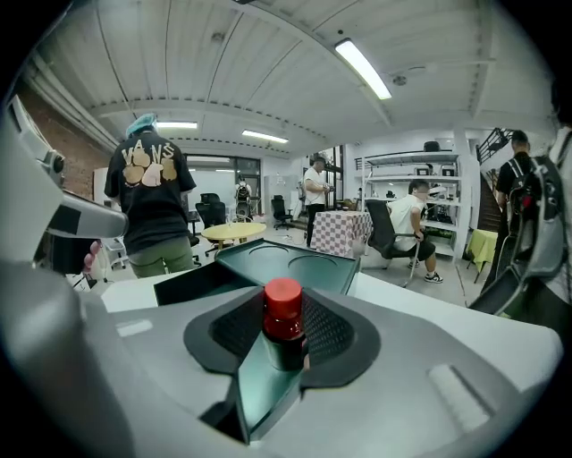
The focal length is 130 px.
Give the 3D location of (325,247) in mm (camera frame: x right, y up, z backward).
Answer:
(656, -374, -2075)

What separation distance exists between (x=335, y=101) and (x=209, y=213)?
3.123m

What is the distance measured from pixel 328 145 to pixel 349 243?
3.559 m

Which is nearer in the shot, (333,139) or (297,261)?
(297,261)

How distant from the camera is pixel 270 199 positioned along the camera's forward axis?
4.740 m

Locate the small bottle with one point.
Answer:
(282, 326)

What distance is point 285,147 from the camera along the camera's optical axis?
4.572 m

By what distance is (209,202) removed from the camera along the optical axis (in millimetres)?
1979

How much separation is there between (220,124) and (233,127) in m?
0.359

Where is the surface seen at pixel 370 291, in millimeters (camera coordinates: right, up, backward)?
(188, -148, -250)

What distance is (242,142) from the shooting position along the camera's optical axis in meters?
4.013

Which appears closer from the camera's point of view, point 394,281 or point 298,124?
point 394,281

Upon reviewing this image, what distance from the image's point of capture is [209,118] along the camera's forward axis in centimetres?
242.1

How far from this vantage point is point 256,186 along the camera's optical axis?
5.070 m

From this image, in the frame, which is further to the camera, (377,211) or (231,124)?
(231,124)

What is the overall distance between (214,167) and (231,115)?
2.497 meters

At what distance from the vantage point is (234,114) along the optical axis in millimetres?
2214

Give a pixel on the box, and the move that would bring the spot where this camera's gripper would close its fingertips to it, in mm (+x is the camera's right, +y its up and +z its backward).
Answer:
(294,267), offset (24, -21, -114)

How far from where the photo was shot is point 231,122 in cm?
273.7
